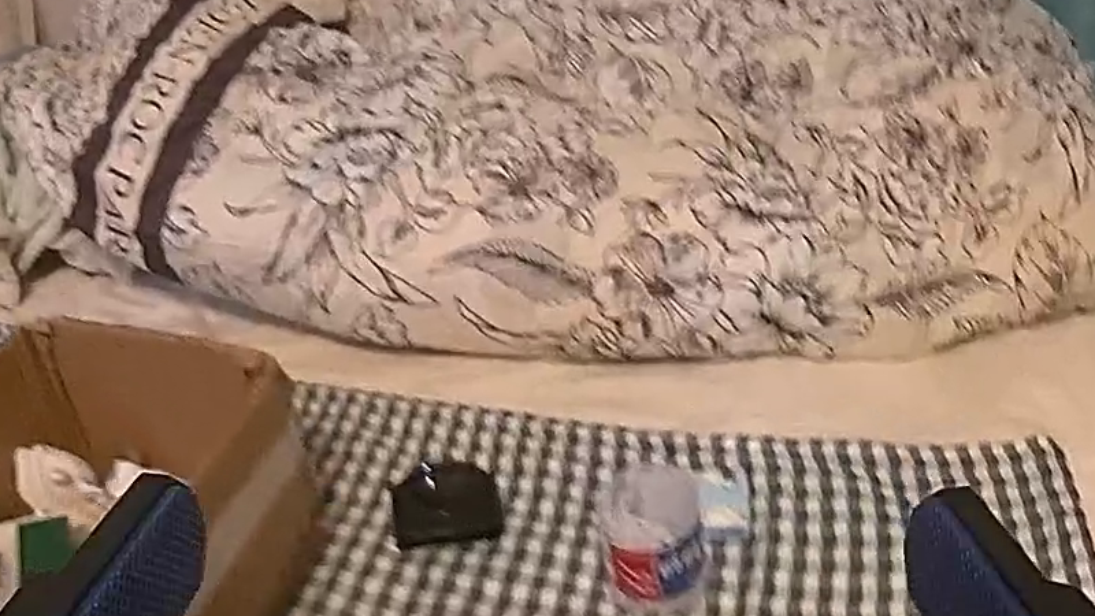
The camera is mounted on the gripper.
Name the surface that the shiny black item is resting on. A black-and-white checked cloth
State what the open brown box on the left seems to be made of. Cardboard
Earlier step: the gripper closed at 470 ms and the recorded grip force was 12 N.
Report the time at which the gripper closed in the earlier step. 470 ms
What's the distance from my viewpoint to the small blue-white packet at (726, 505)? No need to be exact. 53 centimeters from the camera.
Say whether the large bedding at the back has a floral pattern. Yes, it has a floral pattern.
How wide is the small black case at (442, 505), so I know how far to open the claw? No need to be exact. roughly 7 centimeters
